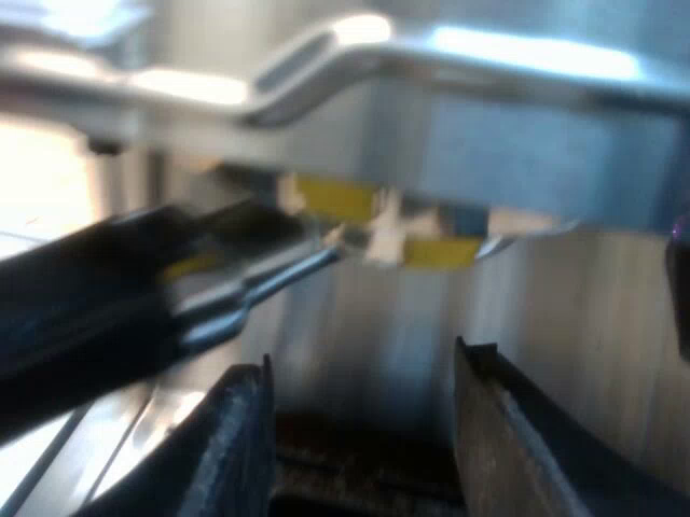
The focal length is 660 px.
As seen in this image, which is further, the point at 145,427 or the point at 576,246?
the point at 145,427

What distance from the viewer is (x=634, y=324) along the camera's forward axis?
0.214 metres

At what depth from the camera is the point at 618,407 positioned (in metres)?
0.230

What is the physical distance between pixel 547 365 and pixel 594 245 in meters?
0.047

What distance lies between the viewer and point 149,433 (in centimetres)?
25.2

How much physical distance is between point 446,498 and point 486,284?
0.267 ft

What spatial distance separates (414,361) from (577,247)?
69mm

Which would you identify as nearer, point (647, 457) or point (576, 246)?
point (576, 246)

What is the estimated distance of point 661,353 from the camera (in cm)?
21.7

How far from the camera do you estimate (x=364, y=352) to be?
237 millimetres

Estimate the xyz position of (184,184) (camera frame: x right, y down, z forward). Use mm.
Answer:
(-54, -27, 209)

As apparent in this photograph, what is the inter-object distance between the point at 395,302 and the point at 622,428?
0.093 meters

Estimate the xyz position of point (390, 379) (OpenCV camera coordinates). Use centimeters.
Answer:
(1.3, 4.0, 24.2)

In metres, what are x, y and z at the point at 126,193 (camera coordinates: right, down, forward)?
(-0.072, -0.024, 0.209)

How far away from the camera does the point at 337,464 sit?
0.807 ft

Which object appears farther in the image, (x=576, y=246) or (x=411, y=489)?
(x=411, y=489)

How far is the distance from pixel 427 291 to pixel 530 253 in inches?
1.40

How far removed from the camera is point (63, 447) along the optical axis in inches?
9.73

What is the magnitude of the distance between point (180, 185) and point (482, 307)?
4.17 inches

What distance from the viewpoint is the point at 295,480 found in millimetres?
239

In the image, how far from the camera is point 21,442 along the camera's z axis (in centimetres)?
25.0
